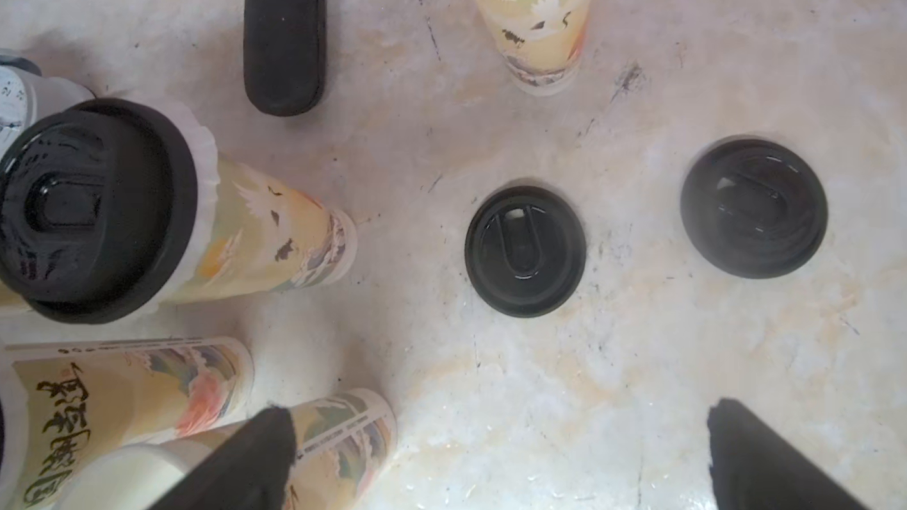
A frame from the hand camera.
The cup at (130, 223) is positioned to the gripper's left.
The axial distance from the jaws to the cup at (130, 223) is 83 millimeters.
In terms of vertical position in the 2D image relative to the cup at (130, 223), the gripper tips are further down.
